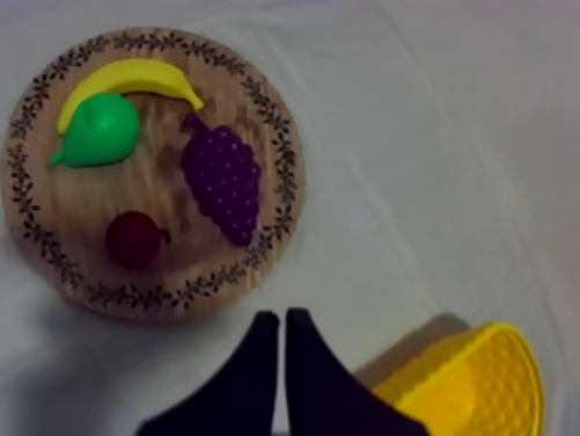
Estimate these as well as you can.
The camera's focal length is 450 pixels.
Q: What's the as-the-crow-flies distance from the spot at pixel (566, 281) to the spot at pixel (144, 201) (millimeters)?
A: 565 mm
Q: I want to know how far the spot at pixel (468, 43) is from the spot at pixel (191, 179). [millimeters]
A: 410 mm
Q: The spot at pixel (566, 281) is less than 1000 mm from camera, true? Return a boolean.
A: True
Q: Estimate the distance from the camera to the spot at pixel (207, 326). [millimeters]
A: 403 mm
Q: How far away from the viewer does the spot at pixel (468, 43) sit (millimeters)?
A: 542 mm
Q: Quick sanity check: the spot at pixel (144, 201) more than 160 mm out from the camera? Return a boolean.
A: True
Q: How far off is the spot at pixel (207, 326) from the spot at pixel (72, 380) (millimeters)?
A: 137 mm
